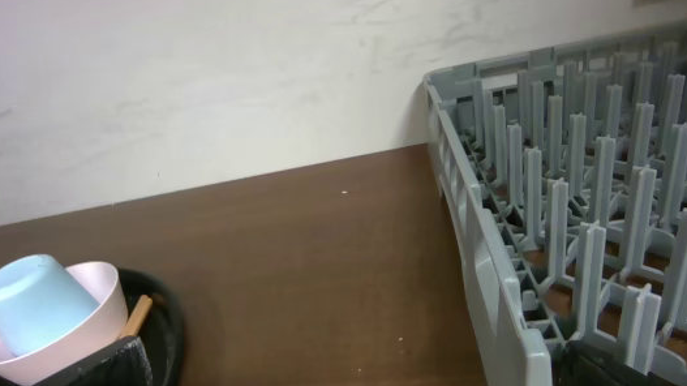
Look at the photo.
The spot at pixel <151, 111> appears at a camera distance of 60.5 cm.
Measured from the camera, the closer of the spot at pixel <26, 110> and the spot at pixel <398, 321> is the spot at pixel <398, 321>.
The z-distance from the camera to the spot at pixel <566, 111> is 53.2 cm.
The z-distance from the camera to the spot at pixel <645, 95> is 48.7 cm.
